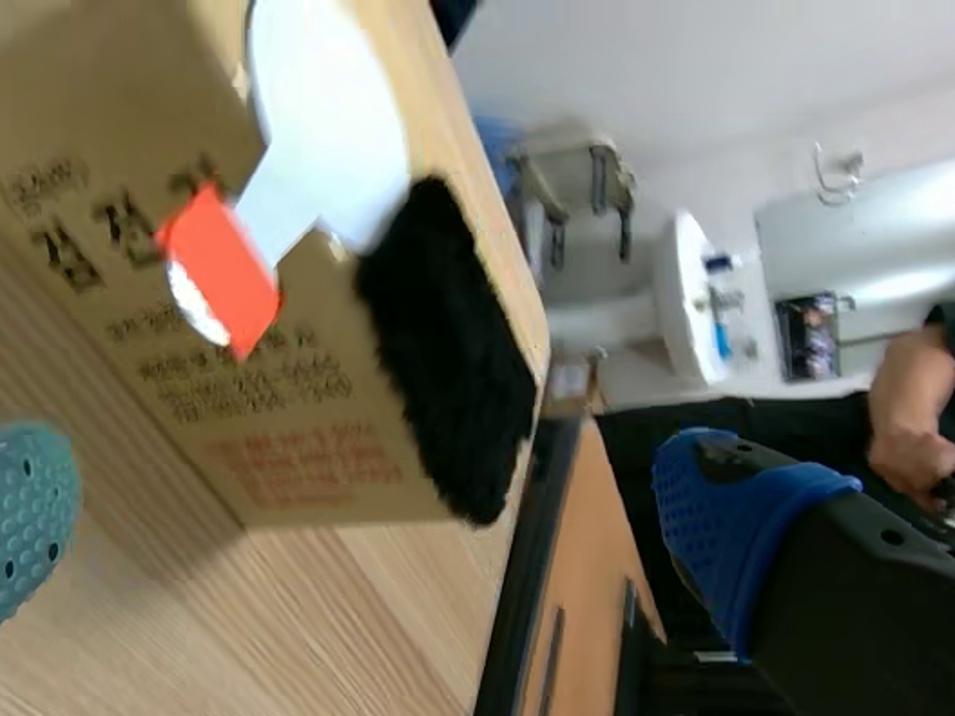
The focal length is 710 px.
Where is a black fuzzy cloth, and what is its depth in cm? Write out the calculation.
Location: (448, 352)
Edges: (395, 217), (506, 490)
Apparent size = sqrt((506 - 395)**2 + (490 - 217)**2) = 295 px
Physical size ~ 9.4 cm
Distance from the camera = focal length * physical size / apparent size = 710 * 9.4 / 295 = 22.6 cm
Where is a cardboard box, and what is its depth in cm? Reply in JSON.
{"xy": [78, 135], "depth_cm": 17.2}
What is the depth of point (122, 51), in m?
0.15
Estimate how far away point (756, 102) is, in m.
1.99
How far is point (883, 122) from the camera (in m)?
2.10
